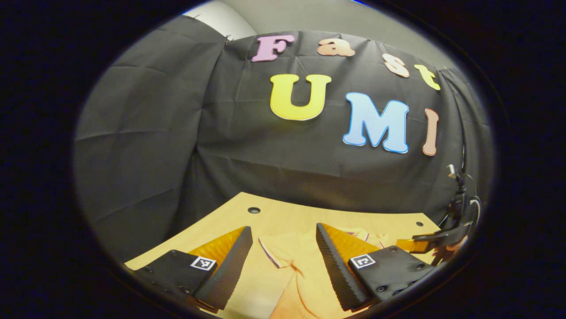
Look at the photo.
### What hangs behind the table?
A dark, creased cloth backdrop hangs behind the table.

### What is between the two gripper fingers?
A piece of pale orange fabric is between the gripper fingers.

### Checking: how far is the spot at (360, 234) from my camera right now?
The camera is 16.9 in from the spot at (360, 234).

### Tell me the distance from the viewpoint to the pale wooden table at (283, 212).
Looks like 23.8 in.

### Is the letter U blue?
No, the letter U is yellow.

